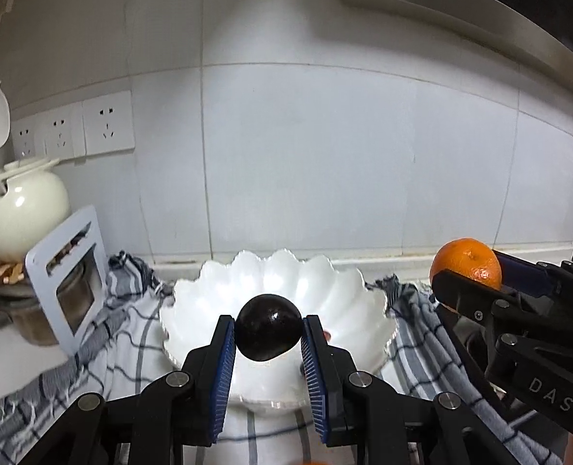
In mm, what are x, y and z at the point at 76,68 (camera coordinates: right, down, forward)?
(-319, -263, 327)

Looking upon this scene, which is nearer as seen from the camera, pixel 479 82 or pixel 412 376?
pixel 412 376

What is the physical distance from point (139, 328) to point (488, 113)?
700mm

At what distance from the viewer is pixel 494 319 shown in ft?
0.340

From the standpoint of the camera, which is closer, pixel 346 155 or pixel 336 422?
pixel 336 422

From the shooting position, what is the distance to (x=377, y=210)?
489 millimetres

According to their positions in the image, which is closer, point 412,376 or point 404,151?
point 412,376

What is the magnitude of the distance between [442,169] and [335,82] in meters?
0.241

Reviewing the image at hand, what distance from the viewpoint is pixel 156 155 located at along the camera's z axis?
409 millimetres

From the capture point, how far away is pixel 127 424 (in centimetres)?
5.5

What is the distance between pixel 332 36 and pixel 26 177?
18.31 inches

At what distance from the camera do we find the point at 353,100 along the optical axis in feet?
1.347

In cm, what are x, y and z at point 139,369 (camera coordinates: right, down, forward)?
(-18.6, 17.3, 31.8)

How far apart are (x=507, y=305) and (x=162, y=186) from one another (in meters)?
0.449

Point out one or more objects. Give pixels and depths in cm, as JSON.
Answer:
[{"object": "white scalloped bowl", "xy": [223, 282], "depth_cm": 43.1}, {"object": "dark plum", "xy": [268, 328], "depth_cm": 11.0}, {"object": "checked cloth", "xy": [116, 354], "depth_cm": 31.6}]

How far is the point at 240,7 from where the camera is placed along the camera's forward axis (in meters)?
0.334

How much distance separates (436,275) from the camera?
0.494 feet

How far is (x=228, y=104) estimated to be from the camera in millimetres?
394
